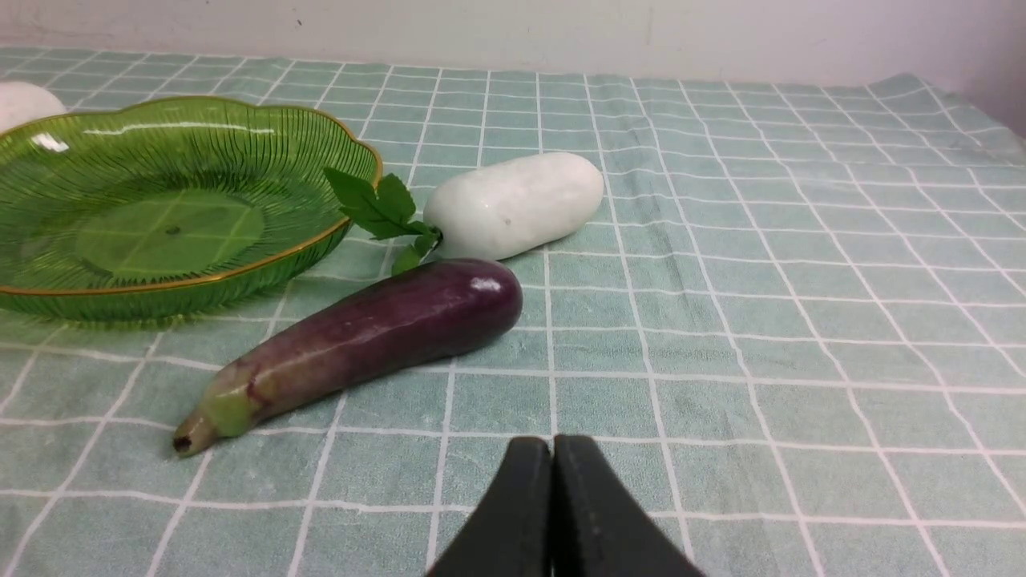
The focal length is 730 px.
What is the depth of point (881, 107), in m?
0.69
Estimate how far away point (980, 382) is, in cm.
36.3
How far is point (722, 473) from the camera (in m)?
0.30
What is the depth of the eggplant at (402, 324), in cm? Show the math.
Actual size: about 15.1 cm
Edges: (201, 399), (518, 282)
Size in pixels = sqrt((518 - 201)^2 + (399 - 282)^2) = 338 px
Depth = focal length * actual size / size in pixels = 730 * 15.1 / 338 = 32.6 cm
